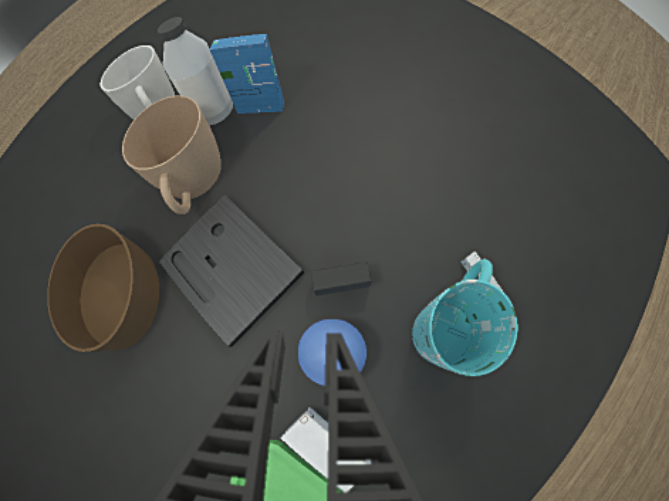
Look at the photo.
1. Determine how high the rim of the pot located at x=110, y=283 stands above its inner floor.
5.6 cm
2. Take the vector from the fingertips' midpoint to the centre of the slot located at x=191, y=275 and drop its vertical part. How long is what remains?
16.6 cm
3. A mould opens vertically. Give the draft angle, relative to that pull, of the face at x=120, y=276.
90 degrees
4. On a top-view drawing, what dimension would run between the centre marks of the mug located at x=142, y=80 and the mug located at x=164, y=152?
17.3 cm
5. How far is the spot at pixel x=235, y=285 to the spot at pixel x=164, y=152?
20.7 cm
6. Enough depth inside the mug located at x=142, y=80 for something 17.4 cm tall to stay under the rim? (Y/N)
N
